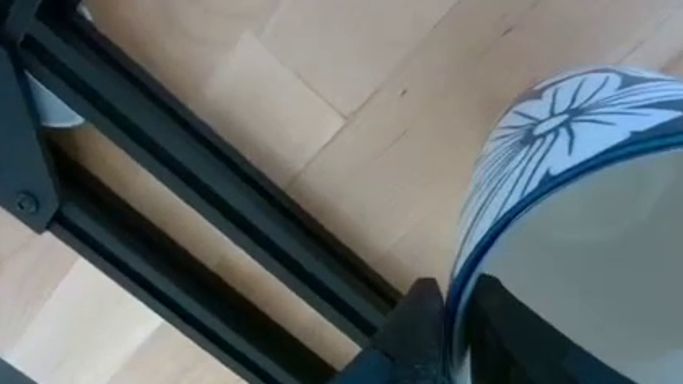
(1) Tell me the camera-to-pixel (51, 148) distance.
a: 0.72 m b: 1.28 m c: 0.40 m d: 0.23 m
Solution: d
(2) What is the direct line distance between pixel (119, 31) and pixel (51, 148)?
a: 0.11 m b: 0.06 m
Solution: b
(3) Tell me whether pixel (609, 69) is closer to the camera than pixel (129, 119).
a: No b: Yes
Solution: b
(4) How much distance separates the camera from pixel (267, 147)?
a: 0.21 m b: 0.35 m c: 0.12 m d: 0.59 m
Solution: a
